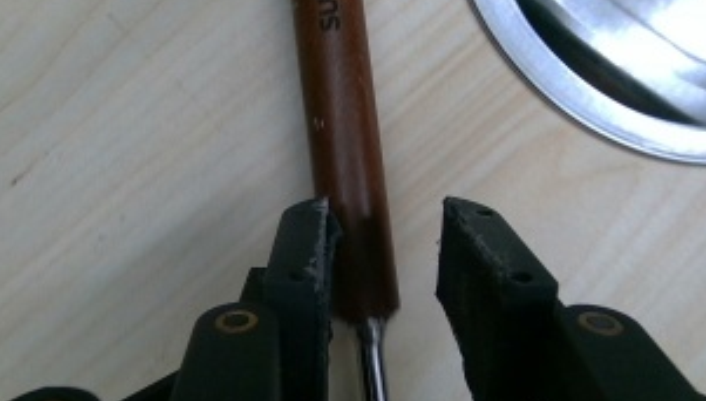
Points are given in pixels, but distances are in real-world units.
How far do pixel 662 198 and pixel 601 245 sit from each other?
0.073ft

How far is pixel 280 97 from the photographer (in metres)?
0.134

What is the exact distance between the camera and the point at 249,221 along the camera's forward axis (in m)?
0.131

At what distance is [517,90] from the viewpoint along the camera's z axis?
0.462 ft

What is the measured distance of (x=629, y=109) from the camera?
14.1cm

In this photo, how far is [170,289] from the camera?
0.128 m

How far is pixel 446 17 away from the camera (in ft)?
0.460

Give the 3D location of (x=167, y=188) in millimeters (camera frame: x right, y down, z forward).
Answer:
(-48, -3, 130)

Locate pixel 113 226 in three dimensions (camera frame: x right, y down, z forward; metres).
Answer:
(-0.061, 0.007, 0.128)

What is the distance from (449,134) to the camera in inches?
5.44

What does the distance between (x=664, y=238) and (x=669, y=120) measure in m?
0.032

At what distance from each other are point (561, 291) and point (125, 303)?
11.4 centimetres

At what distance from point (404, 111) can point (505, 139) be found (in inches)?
1.13

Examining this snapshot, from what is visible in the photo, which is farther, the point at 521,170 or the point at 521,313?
the point at 521,170

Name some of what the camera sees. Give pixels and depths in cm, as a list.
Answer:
- utensil [343,104]: 12.4 cm
- thin metal shaft [376,395]: 12.4 cm

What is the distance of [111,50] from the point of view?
0.431ft

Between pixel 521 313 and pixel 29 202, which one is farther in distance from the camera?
pixel 29 202
